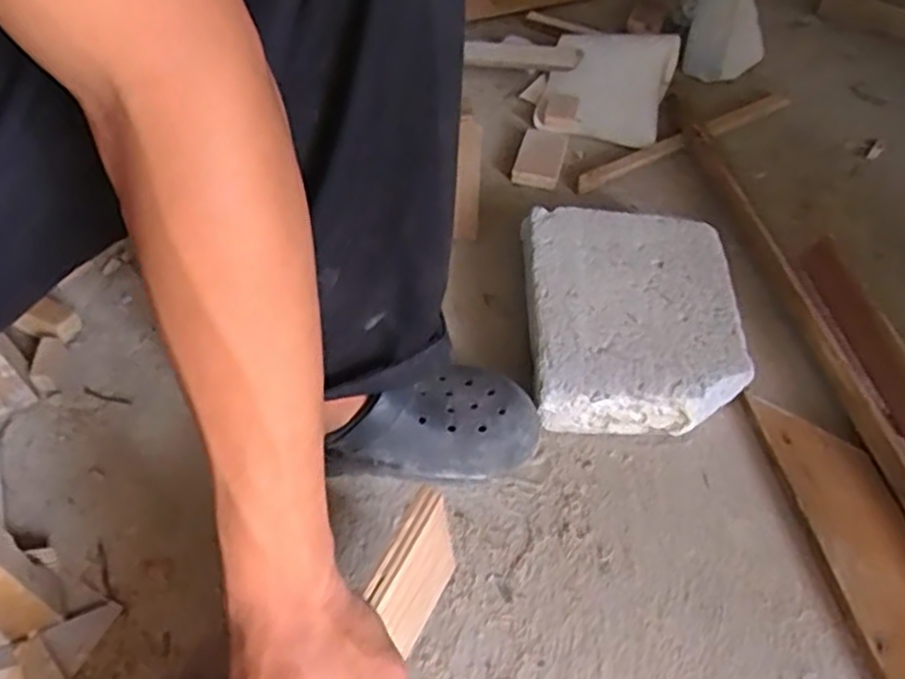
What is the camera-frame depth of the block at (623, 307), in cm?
73.7
